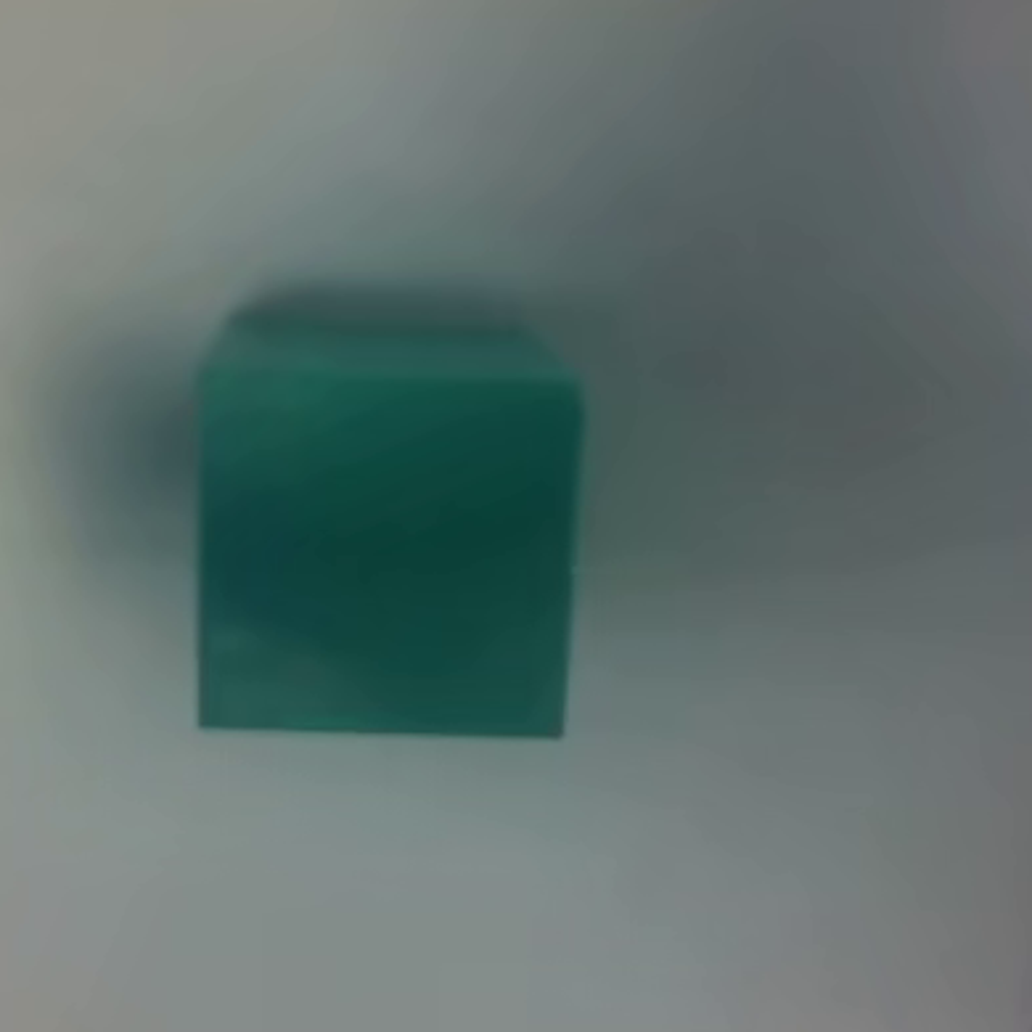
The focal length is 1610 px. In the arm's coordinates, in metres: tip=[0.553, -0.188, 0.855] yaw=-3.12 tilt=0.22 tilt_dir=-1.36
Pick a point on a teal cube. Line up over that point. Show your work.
Teal cube: at (387, 535)
Where the gripper would land: (368, 709)
Gap right in the picture: about 0.001 m
Gap up in the picture: about 0.020 m
Picture right, in the arm's axes = (cos(yaw), sin(yaw)) = (cos(-3.12), sin(-3.12)) = (-1.000, -0.022)
Picture up, in the arm's axes = (-sin(yaw), cos(yaw)) = (0.022, -1.000)
Move = gap right * picture right + gap up * picture up = 0.001 * (-1.000, -0.022) + 0.020 * (0.022, -1.000) = (-0.001, -0.020) m
Target = tip + move = (0.553, -0.188) + (-0.001, -0.020) = (0.552, -0.208) m
Length of the move = sqrt((-0.001)^2 + (-0.020)^2) = 0.02002 m
Lined up to begin with (within 0.02 m)? 0.02002 >= 0.02, so no
